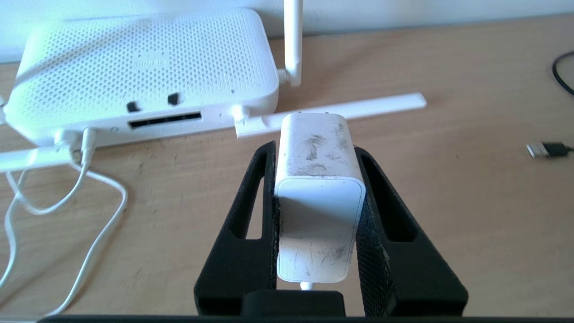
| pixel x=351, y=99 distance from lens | 0.338 metres |
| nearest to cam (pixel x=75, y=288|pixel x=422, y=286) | Pixel x=422, y=286 |
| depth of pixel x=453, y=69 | 0.367 metres |
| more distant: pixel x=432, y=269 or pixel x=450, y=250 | Pixel x=450, y=250 |
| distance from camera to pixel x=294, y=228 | 0.103 metres |
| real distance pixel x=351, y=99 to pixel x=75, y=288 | 0.309 metres |
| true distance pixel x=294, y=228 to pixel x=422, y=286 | 0.047 metres |
